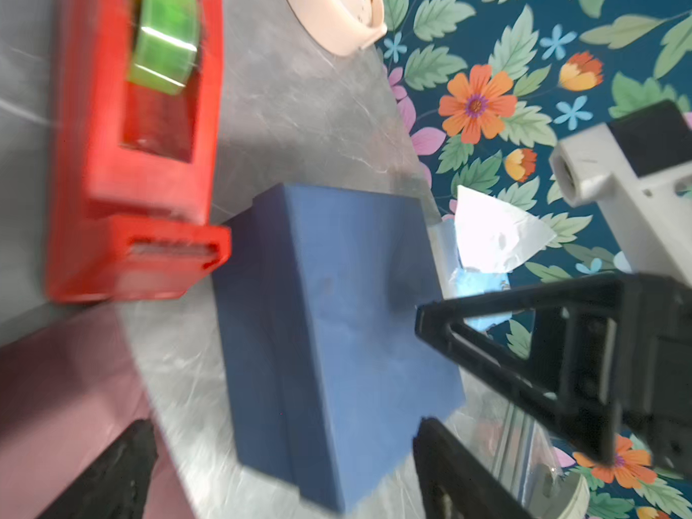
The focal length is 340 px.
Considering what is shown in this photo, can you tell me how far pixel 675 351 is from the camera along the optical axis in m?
0.141

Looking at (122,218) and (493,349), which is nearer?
(122,218)

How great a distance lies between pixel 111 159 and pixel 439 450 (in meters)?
0.136

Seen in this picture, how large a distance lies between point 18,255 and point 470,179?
1.713ft

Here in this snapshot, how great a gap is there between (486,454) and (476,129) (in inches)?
15.19

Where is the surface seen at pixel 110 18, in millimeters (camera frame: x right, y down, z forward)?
(-85, -82, 106)

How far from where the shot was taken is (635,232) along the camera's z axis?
175 millimetres

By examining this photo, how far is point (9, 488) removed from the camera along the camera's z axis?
0.111 metres

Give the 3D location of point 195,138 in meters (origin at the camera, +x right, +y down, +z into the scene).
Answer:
(-0.066, -0.049, 0.136)

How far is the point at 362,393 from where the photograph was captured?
158mm

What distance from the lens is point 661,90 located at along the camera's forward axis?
0.410 m

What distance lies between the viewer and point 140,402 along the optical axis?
152 mm

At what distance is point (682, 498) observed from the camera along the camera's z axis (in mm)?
541

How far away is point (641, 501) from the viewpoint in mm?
574

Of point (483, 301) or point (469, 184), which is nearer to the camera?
point (483, 301)

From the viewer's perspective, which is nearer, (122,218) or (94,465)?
(94,465)

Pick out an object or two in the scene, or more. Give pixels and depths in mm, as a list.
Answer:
- gift box (327, 316): 151 mm

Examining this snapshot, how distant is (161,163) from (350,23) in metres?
0.276
